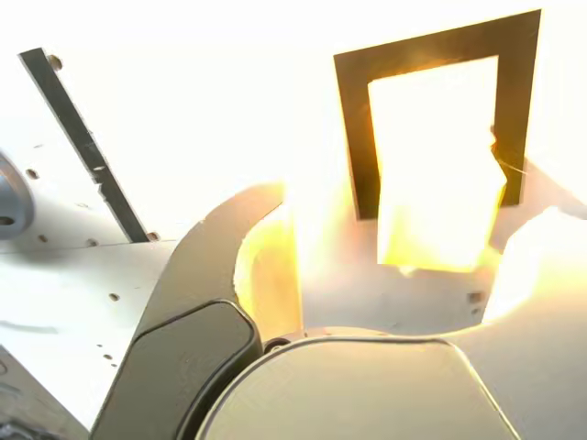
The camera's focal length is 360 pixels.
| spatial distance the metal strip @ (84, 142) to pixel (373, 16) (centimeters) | 20.6 |
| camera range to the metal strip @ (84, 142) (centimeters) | 25.0 |
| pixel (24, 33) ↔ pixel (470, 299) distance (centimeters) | 34.1 |
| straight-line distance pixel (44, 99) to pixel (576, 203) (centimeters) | 34.0 |
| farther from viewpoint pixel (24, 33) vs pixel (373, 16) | pixel (24, 33) |
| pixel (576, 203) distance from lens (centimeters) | 20.6 |
